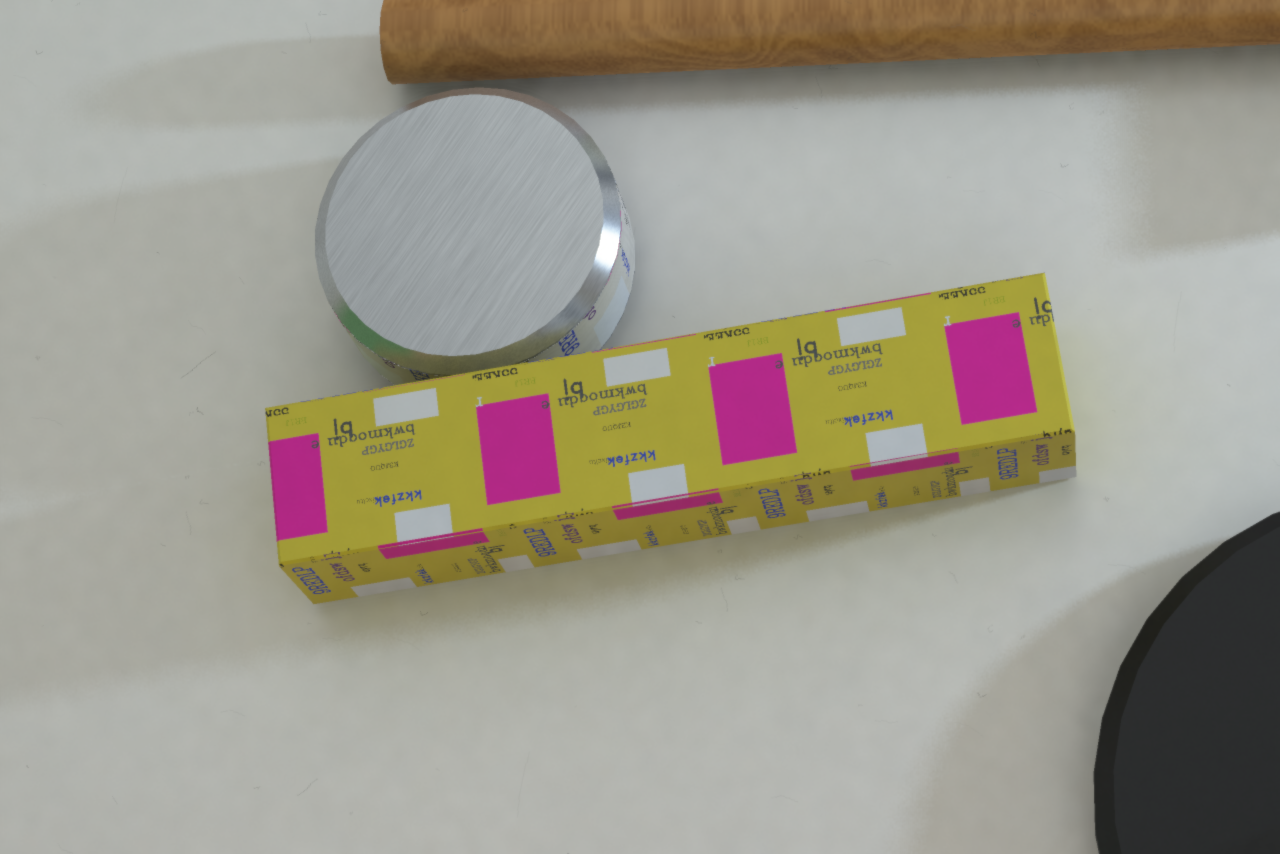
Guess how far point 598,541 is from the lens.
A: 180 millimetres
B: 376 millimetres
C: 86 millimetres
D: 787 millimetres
D
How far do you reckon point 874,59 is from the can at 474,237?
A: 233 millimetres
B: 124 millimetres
B
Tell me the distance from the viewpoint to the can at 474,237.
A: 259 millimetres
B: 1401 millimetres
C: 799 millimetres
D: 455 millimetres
C
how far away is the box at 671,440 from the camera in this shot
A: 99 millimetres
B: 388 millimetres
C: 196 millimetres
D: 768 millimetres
D
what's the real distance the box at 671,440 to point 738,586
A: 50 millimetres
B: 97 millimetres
A
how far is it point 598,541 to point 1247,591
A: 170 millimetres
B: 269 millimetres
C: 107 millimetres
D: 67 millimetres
A
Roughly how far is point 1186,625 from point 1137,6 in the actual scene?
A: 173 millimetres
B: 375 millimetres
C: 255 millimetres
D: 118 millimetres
A
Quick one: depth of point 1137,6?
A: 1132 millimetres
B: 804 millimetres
B
